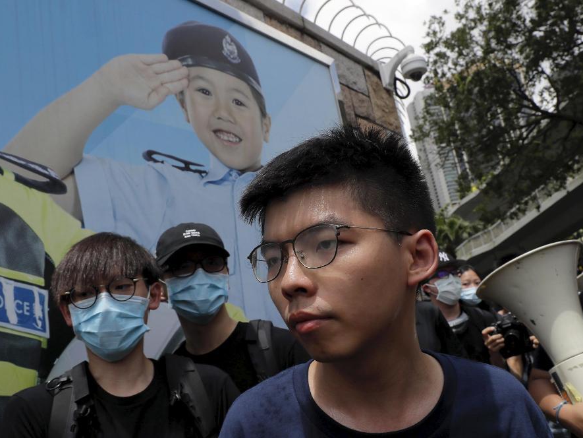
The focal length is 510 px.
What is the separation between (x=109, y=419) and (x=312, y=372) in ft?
3.18

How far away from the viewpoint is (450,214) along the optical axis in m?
31.6

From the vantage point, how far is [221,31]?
15.2ft

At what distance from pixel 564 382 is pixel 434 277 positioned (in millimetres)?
2222

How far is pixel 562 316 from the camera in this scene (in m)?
2.05

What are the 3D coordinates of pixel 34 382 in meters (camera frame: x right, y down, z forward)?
(-1.36, 0.86, 2.72)

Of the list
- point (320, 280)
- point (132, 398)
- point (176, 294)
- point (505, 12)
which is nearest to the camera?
point (320, 280)

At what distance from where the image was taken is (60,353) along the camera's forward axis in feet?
9.34

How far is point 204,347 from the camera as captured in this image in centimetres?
253

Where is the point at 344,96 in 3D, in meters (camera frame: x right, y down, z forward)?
(0.64, -1.45, 6.09)

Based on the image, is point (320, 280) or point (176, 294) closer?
point (320, 280)

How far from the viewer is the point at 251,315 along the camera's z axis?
4.10 meters

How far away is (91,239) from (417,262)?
152cm

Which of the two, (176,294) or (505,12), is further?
(505,12)

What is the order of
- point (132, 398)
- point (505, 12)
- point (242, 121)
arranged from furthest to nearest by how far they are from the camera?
point (505, 12) → point (242, 121) → point (132, 398)

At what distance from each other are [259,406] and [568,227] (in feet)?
87.3

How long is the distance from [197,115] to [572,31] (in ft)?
29.3

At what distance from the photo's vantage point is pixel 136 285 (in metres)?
2.13

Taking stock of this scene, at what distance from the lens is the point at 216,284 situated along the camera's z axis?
2.57m

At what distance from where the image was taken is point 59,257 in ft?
9.78

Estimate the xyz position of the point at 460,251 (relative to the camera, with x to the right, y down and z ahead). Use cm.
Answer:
(941, 182, 2847)

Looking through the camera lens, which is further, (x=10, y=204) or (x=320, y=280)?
(x=10, y=204)

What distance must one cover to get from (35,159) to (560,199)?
22.6 metres
